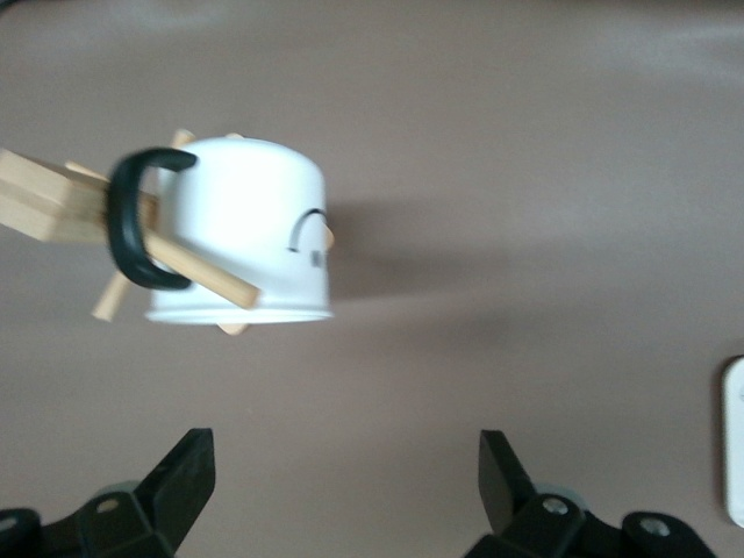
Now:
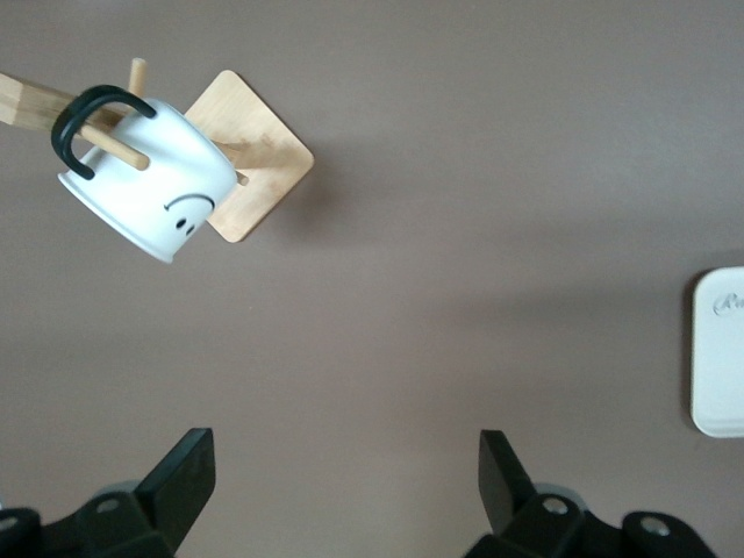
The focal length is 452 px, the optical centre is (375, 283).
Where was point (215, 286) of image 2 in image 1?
[206, 381]
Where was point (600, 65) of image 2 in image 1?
[633, 151]
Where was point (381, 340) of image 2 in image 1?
[406, 439]
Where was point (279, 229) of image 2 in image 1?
hidden
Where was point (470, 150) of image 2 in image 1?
[506, 231]
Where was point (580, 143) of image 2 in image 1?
[616, 227]
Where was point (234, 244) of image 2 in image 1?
[233, 331]
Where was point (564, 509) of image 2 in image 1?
on the gripper
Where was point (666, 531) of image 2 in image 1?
on the gripper
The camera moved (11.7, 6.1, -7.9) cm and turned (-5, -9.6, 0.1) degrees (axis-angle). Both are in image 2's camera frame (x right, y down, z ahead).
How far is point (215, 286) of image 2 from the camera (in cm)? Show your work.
In image 1: (206, 381)
Lens distortion: small
With the camera's turn undone = (206, 381) rotated by (5, 9.6, -0.1) degrees = (290, 337)
Parallax in x = 290 - 215 = 75 px
Pixels from centre = 290 - 375 = -85 px
Depth = (focal length * move right - pixels from centre * move ahead) / parallax = (452 * 11.7 - (-85) * (-7.9)) / 75 = (5288.4 - 671.5) / 75 = 4616.9 / 75 = 61.6 cm
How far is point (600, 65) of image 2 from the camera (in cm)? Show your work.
In image 1: (633, 151)
Lens distortion: small
With the camera's turn undone = (633, 151) rotated by (5, 9.6, -0.1) degrees = (756, 87)
Parallax in x = 756 - 600 = 156 px
Pixels from centre = 756 - 375 = 381 px
Depth = (focal length * move right - pixels from centre * move ahead) / parallax = (452 * 11.7 - 381 * (-7.9)) / 156 = (5288.4 - (-3009.9)) / 156 = 8298.3 / 156 = 53.2 cm
